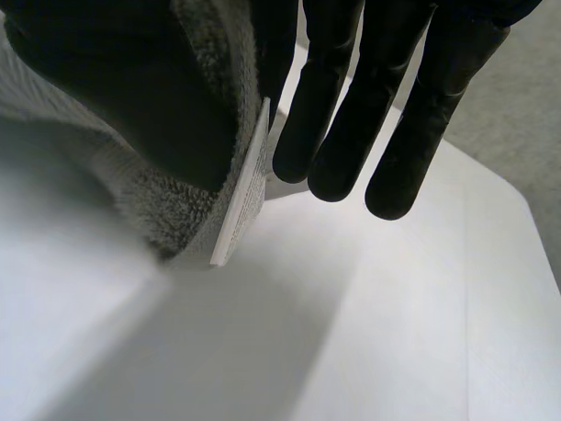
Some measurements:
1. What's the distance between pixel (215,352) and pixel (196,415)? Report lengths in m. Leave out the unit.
0.029
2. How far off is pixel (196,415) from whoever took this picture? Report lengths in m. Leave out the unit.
0.159
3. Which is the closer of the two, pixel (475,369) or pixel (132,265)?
pixel (132,265)
